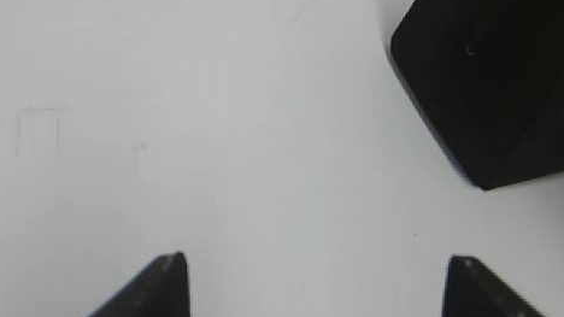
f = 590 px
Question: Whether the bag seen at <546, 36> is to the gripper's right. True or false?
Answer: true

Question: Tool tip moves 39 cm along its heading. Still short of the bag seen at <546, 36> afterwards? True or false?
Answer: false

